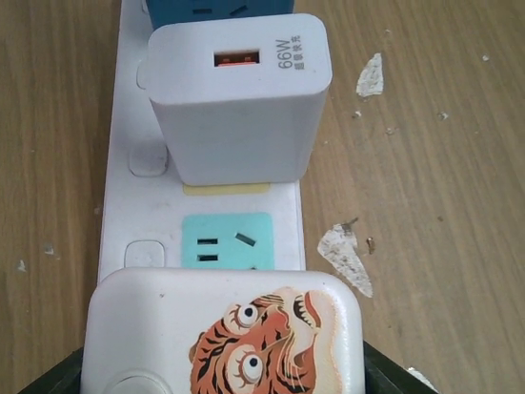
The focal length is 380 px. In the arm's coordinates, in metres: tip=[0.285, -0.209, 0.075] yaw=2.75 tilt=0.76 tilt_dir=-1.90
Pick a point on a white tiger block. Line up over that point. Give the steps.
White tiger block: pixel (208, 362)
Going straight down, the gripper lands at: (221, 367)
Error right in the image: about -0.001 m
Error up in the image: about 0.002 m
Image right, in the arm's axes = (cos(yaw), sin(yaw)) = (cos(2.75), sin(2.75)) = (-0.924, 0.382)
Image up, in the arm's axes = (-sin(yaw), cos(yaw)) = (-0.382, -0.924)
Move = error right * image right + error up * image up = -0.001 * (-0.924, 0.382) + 0.002 * (-0.382, -0.924) = (0.000, -0.002) m
New position = tip + move = (0.285, -0.209) + (0.000, -0.002) = (0.285, -0.211) m
Length of the move = sqrt(0.000^2 + (-0.002)^2) = 0.002 m
Lined up before the move (within 0.02 m)? 0.002 < 0.02, so yes
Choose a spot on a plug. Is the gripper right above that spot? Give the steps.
Plug: pixel (237, 86)
Going straight down, the gripper lands at: (221, 367)
Error right in the image: about 0.006 m
Error up in the image: about 0.071 m
Image right, in the arm's axes = (cos(yaw), sin(yaw)) = (cos(2.75), sin(2.75)) = (-0.924, 0.382)
Image up, in the arm's axes = (-sin(yaw), cos(yaw)) = (-0.382, -0.924)
Move = error right * image right + error up * image up = 0.006 * (-0.924, 0.382) + 0.071 * (-0.382, -0.924) = (-0.033, -0.063) m
New position = tip + move = (0.285, -0.209) + (-0.033, -0.063) = (0.252, -0.272) m
Length of the move = sqrt((-0.033)^2 + (-0.063)^2) = 0.071 m
Lined up (within 0.02 m)? 0.071 >= 0.02, so no
